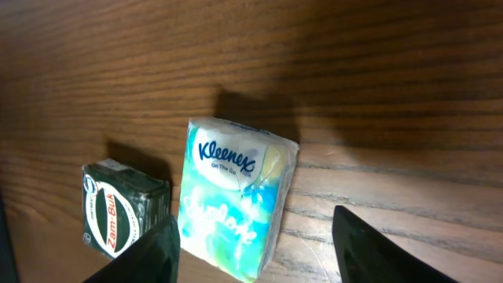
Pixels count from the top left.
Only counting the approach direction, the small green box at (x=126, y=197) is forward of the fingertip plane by 57 millimeters.
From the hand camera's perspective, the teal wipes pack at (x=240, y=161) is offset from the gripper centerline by 15 millimeters up.
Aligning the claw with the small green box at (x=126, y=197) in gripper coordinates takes 77 millimeters left and 27 millimeters down.
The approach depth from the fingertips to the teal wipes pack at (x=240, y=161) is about 28 millimeters.
